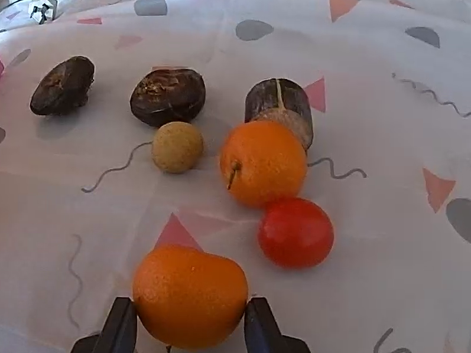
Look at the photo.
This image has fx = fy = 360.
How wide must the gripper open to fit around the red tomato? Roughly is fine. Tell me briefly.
My estimate is 3 centimeters.
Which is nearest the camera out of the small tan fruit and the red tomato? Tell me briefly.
The red tomato.
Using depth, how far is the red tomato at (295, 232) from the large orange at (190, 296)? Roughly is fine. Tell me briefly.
My estimate is 5 centimeters.
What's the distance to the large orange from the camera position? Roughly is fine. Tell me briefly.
11 centimeters, roughly.
